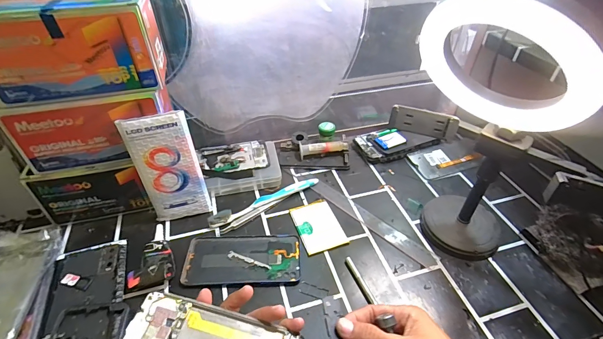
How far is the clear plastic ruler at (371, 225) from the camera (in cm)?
48.4
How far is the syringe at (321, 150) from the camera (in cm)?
58.0
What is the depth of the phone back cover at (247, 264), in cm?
42.8
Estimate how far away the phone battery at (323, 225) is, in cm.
47.3
